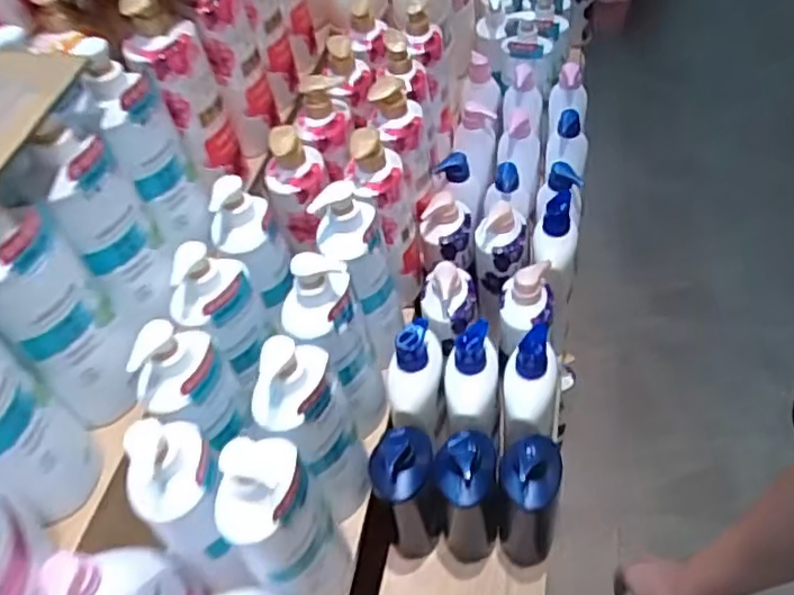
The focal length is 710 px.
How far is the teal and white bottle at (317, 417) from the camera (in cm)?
69.3
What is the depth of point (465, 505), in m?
0.787
